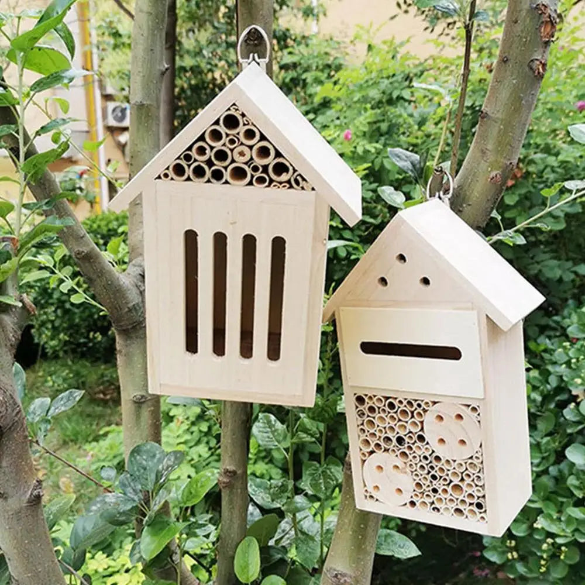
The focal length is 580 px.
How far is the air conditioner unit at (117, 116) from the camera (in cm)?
380.5
